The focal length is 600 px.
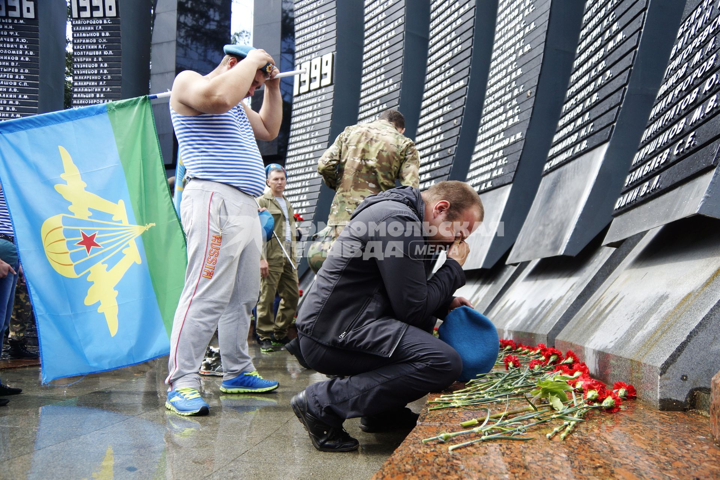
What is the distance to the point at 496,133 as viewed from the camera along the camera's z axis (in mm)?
6113

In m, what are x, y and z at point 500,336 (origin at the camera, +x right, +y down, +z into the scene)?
(1.06, 0.73, 4.50)

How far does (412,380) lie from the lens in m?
2.05

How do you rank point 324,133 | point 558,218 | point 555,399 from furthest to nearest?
point 324,133
point 558,218
point 555,399

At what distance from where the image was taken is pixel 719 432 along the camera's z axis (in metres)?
1.58

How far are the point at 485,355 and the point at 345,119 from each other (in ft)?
22.7

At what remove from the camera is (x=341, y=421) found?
2.09 meters

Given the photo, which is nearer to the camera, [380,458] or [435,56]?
[380,458]

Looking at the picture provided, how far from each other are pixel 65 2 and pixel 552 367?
9.98 metres

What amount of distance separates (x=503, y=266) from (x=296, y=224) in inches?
134

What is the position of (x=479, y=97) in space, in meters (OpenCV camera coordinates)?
(1.33, -1.59, 6.67)

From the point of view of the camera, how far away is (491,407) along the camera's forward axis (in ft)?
6.90

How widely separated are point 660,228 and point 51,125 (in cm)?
330

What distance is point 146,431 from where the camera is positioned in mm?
2244

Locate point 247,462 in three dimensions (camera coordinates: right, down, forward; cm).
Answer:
(-35, 70, 187)

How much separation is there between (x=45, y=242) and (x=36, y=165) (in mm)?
434

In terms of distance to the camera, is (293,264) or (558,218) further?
(293,264)

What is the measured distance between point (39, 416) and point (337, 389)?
1.33 m

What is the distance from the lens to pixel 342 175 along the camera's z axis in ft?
13.8

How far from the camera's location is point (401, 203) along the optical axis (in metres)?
2.23

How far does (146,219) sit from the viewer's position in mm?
3393

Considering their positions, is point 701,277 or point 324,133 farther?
point 324,133

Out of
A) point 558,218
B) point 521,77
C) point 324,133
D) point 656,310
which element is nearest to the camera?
point 656,310
